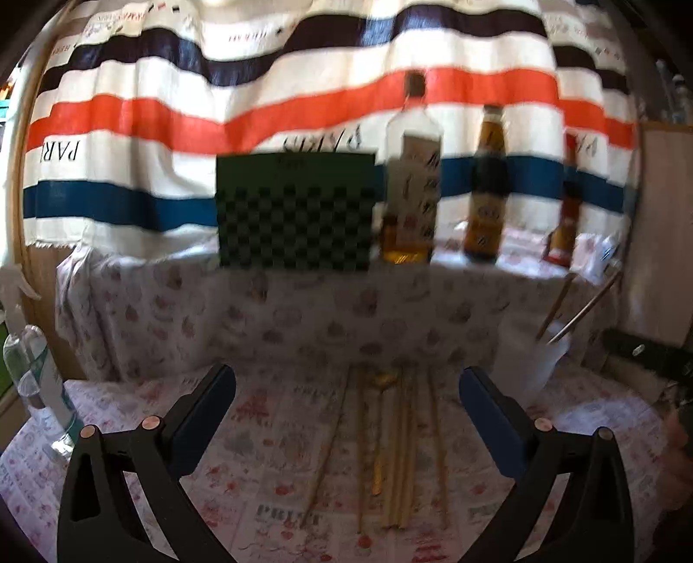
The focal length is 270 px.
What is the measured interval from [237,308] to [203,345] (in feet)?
0.29

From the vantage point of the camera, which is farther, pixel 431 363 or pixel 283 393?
pixel 431 363

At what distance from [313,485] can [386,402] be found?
13.7cm

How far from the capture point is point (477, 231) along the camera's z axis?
13.47 inches

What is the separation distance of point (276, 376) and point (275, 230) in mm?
188

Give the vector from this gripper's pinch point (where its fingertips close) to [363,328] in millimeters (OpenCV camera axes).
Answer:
(24, 15, 205)

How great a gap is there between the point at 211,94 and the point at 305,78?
0.15 meters

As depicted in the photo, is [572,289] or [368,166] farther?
[572,289]

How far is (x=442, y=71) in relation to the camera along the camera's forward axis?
0.855 feet

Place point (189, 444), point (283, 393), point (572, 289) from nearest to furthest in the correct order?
1. point (189, 444)
2. point (283, 393)
3. point (572, 289)

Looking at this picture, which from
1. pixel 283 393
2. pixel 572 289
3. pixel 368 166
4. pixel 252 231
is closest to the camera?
pixel 368 166

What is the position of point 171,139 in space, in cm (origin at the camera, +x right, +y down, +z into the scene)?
(-24.3, -20.9, 26.9)

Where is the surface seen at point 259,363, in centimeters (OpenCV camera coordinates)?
(-12.2, 10.5, 35.5)

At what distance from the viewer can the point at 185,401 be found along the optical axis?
0.240 ft

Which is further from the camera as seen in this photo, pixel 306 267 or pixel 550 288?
pixel 550 288

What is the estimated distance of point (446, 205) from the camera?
360mm

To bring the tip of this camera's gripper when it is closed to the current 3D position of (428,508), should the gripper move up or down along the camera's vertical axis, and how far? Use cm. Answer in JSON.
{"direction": "down", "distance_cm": 15.0}

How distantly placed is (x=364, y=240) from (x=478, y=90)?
303mm

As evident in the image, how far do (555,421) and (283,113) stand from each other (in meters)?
0.55

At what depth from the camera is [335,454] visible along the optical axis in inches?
8.69

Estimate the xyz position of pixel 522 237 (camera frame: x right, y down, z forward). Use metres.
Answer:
(0.348, -0.102, 0.431)

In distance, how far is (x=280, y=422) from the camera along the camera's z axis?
0.26 m

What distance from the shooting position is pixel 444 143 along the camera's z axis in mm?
313

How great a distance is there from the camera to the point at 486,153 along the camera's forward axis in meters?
0.30

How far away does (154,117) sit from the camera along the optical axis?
235mm

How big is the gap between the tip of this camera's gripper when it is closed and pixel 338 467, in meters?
0.15

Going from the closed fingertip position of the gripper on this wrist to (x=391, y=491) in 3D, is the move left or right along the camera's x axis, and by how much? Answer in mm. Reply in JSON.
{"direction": "right", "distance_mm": 40}
